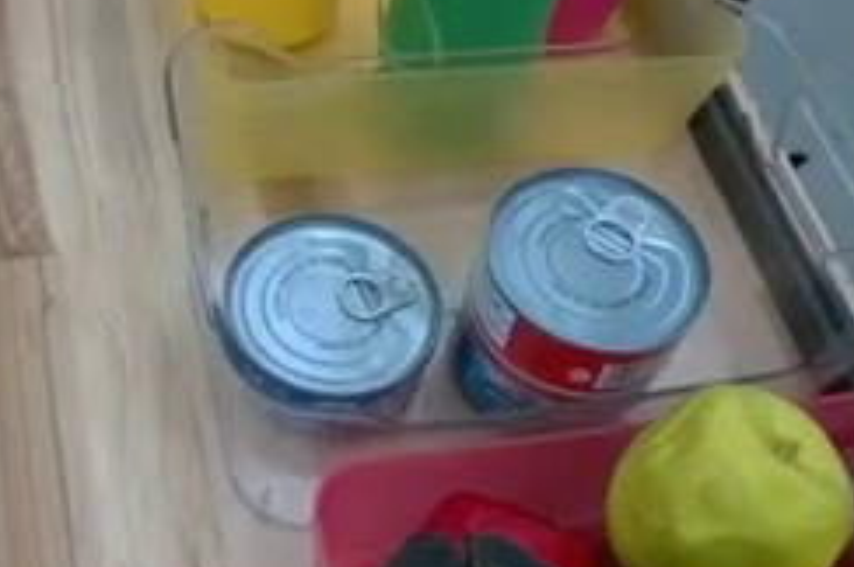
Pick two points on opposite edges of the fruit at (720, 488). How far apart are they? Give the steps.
True size ≈ 7.2 cm
Edges: (621, 461), (853, 526)
Size in pixels = sqrt((853 - 621)^2 + (526 - 461)^2) = 241 px
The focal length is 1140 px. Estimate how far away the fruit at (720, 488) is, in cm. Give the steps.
Distance from the camera = focal length * true size / size in pixels = 1140 * 7.2 / 241 = 34.1 cm
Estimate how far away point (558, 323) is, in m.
0.41
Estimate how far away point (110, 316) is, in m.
0.47
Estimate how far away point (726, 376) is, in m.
0.50
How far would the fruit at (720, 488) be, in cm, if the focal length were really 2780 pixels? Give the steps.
Distance from the camera = focal length * true size / size in pixels = 2780 * 7.2 / 241 = 83.1 cm
